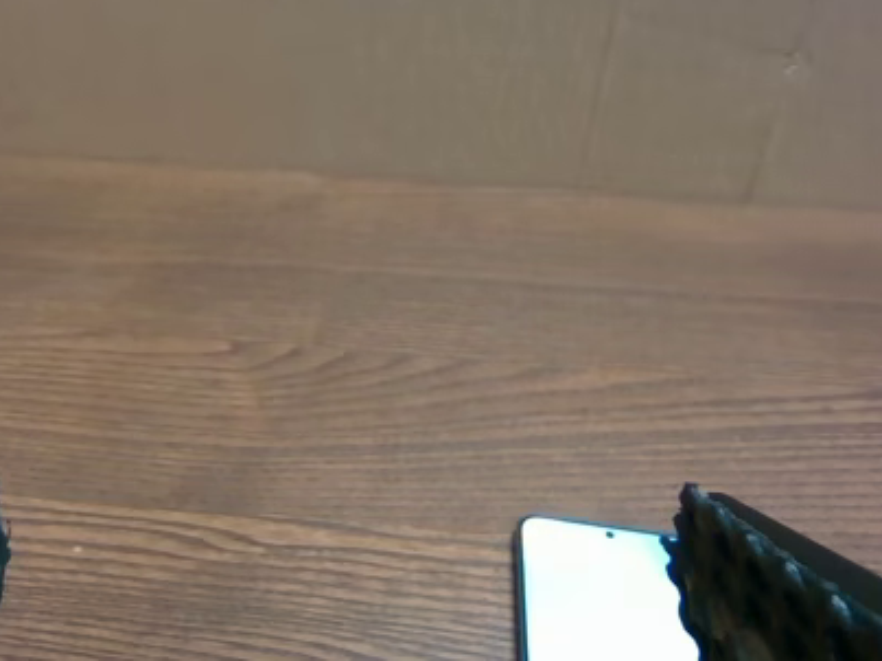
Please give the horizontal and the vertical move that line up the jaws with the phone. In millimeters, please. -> Right: 97 millimeters / down: 159 millimeters.
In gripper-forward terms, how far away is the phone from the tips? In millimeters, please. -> 118 millimeters.
